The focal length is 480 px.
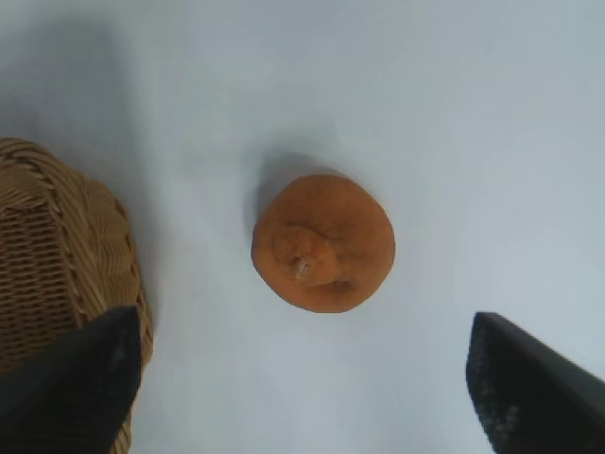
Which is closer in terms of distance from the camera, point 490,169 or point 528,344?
point 528,344

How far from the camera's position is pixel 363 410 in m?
0.314

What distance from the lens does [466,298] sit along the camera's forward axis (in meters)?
0.298

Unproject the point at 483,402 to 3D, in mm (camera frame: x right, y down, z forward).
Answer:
(40, 41, 109)

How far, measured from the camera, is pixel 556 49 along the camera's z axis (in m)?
0.281

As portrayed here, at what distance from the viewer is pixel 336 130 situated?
0.998 feet

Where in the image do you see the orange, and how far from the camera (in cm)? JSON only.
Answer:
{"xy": [322, 242], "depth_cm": 25.8}

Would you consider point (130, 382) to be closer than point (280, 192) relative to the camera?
Yes

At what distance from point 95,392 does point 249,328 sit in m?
0.233

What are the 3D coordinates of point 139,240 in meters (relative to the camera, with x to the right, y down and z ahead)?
(-0.113, 0.016, 0.330)

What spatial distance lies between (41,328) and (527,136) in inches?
13.48

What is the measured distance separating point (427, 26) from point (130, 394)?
0.263 m

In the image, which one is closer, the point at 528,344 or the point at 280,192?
the point at 528,344

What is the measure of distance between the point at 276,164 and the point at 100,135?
12.3cm

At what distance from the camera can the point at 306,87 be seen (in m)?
0.305

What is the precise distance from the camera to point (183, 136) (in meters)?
0.320

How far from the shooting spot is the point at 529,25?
28.3 cm

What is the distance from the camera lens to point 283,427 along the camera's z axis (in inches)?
12.74
